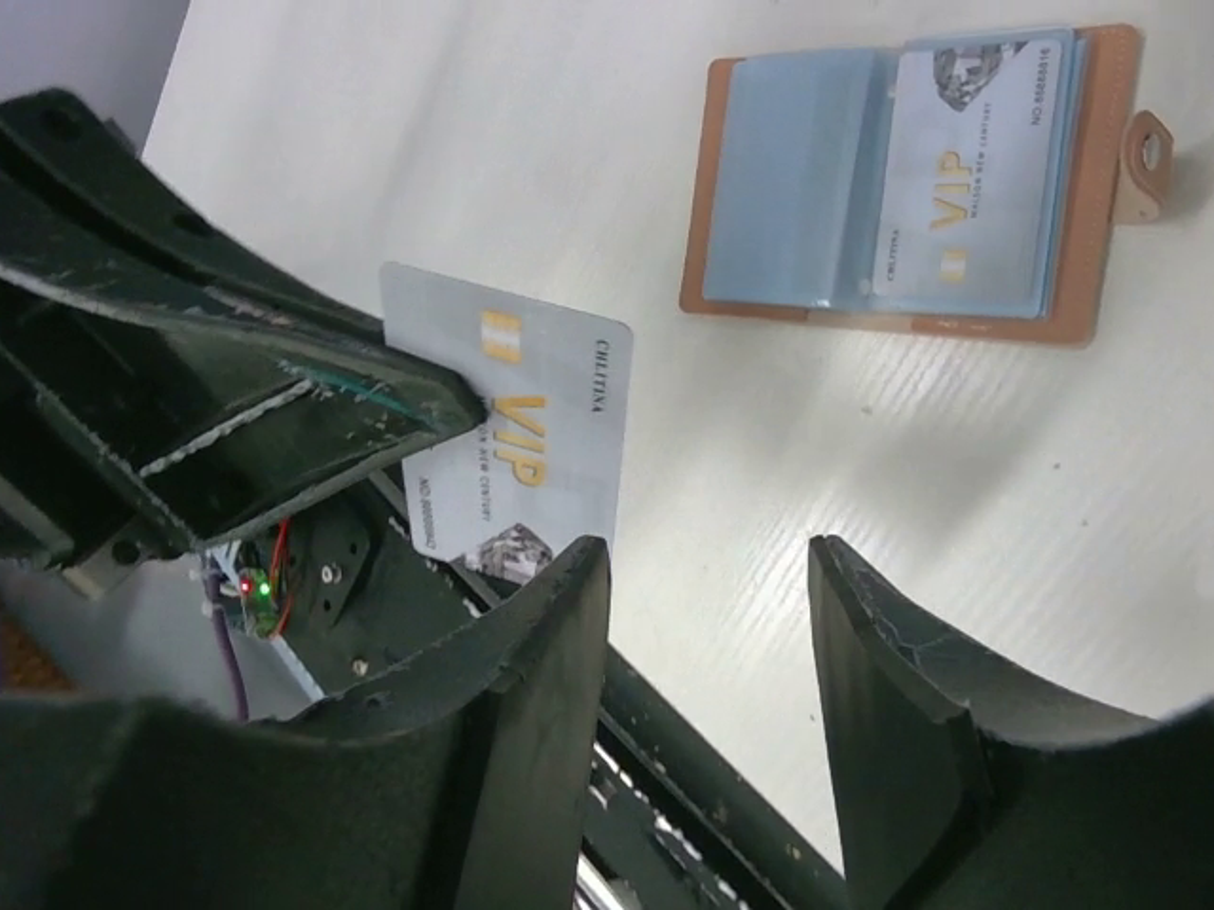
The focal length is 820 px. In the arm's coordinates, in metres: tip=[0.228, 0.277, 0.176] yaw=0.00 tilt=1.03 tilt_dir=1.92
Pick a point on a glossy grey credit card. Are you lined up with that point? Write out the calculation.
Glossy grey credit card: pixel (515, 484)
Spot straight below the gripper: (946, 524)
Offset right in the image ~ -0.059 m
Offset up in the image ~ 0.013 m
Image right, in the arm's axes = (cos(yaw), sin(yaw)) = (cos(0.00), sin(0.00)) = (1.000, 0.000)
Image up, in the arm's axes = (-sin(yaw), cos(yaw)) = (0.000, 1.000)
Move = offset right * image right + offset up * image up = -0.059 * (1.000, 0.000) + 0.013 * (0.000, 1.000) = (-0.059, 0.013) m
Goal = tip + move = (0.228, 0.277) + (-0.059, 0.013) = (0.169, 0.290) m
Distance to move = sqrt((-0.059)**2 + 0.013**2) = 0.060 m
Lined up (within 0.02 m)? 0.060 >= 0.02, so no
